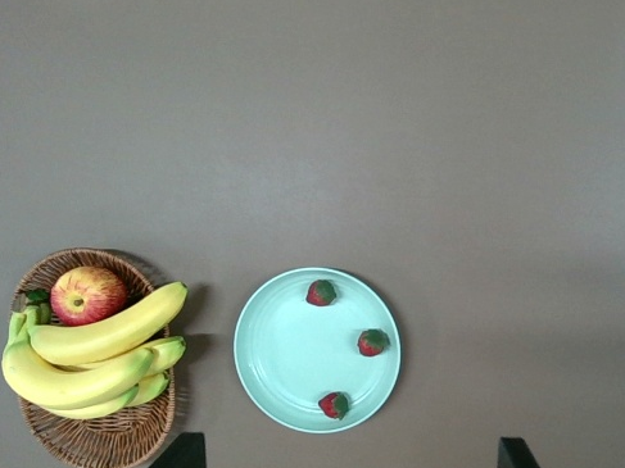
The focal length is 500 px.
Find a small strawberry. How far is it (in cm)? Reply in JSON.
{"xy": [333, 403], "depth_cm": 58.4}
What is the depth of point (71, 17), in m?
0.594
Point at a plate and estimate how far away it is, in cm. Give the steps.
Position in the image: (295, 348)
Opposite edges: (234, 350), (399, 350)
Size in pixels = 399 - 234 = 165 px
True size ≈ 19.8 cm
Distance from the camera = focal length * true size / size in pixels = 500 * 19.8 / 165 = 60.0 cm
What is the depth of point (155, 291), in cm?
56.2
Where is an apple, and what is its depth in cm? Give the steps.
Position in the image: (87, 294)
Opposite edges: (78, 266), (97, 321)
Size in pixels = sqrt((97 - 78)^2 + (321 - 266)^2) = 58 px
True size ≈ 6.5 cm
Distance from the camera = focal length * true size / size in pixels = 500 * 6.5 / 58 = 56.0 cm
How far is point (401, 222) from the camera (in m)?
0.585
